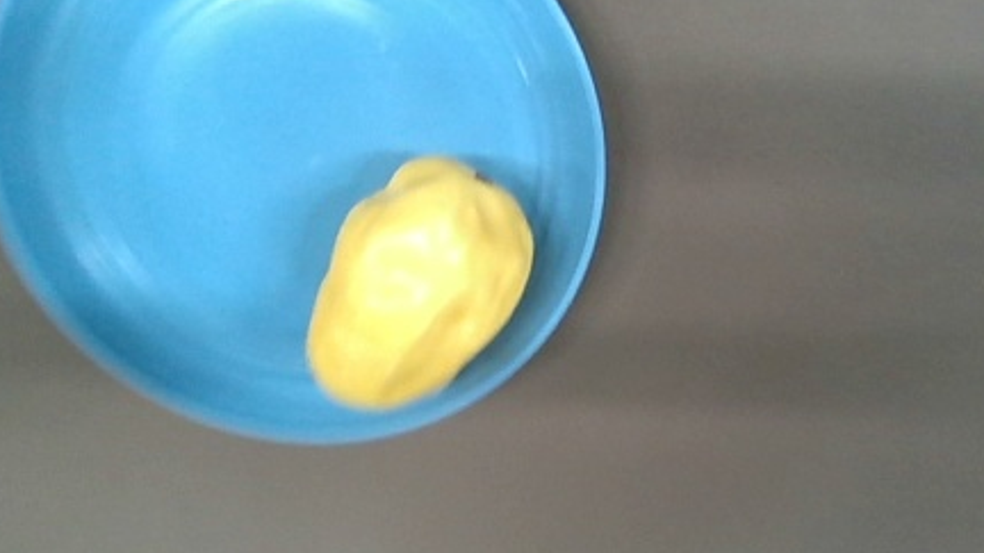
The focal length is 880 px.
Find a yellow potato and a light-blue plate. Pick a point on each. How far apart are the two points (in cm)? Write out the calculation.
Yellow potato: at (420, 281), depth ~ 27.4 cm
Light-blue plate: at (183, 103), depth ~ 29.4 cm
Offset across the image ~ 10.3 cm
Depth offset = 29.4 - 27.4 = 2.0 cm
Straight-line distance = sqrt(offset across the image**2 + depth offset**2) = sqrt(10.3**2 + 2.0**2) = 10.5 cm
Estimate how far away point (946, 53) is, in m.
0.308
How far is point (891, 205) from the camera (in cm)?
32.9
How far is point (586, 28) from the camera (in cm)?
29.7
